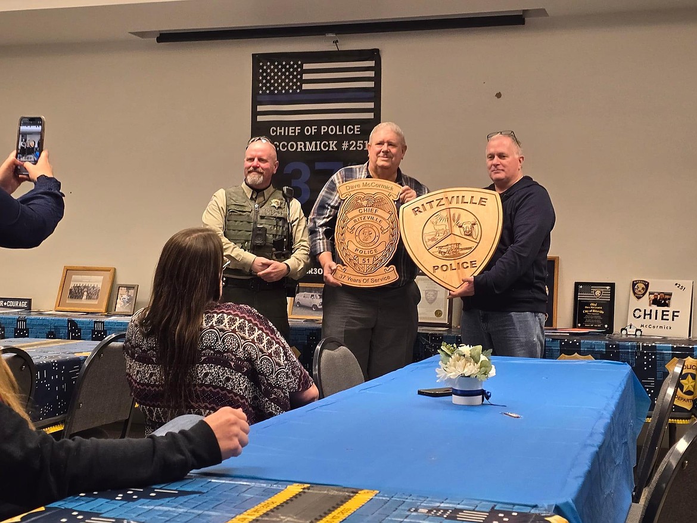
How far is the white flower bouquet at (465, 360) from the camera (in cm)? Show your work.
Opposite edges: (435, 370), (495, 370)
Real size ≈ 16.2 cm
Size in pixels = 495 - 435 = 60 px
Focal length ≈ 770 px
Depth = focal length * real size / size in pixels = 770 * 16.2 / 60 = 207.9 cm
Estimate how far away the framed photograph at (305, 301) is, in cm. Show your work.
Opposite edges: (305, 283), (305, 319)
Real size ≈ 24.5 cm
Size in pixels = 319 - 283 = 36 px
Depth = focal length * real size / size in pixels = 770 * 24.5 / 36 = 524.0 cm
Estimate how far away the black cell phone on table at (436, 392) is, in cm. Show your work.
Opposite edges: (417, 394), (452, 391)
Real size ≈ 10.0 cm
Size in pixels = sqrt((452 - 417)^2 + (394 - 391)^2) = 35 px
Depth = focal length * real size / size in pixels = 770 * 10.0 / 35 = 220.0 cm
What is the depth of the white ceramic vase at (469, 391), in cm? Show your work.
Opposite edges: (451, 391), (484, 391)
Real size ≈ 8.6 cm
Size in pixels = 484 - 451 = 33 px
Depth = focal length * real size / size in pixels = 770 * 8.6 / 33 = 200.7 cm
